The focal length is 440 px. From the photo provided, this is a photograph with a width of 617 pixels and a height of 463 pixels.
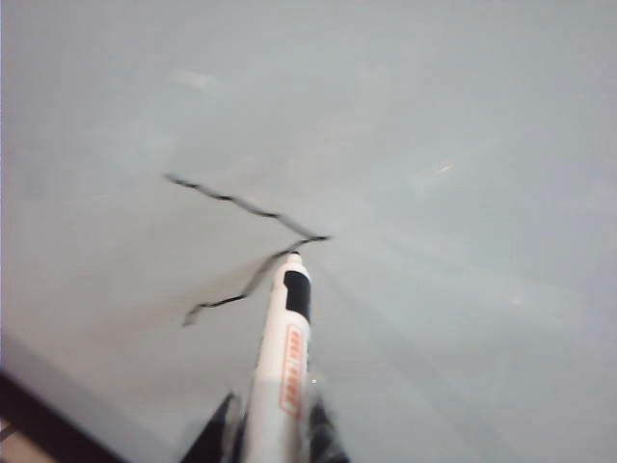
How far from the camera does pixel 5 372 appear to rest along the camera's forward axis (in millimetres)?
493

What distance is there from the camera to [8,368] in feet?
1.600

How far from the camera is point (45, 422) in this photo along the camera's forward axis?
18.10 inches

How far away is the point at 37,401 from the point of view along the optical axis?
475 millimetres

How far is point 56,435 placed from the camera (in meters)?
0.450

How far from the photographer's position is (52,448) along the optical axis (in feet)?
1.439

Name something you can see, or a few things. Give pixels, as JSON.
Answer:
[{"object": "white barrel", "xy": [281, 377]}]
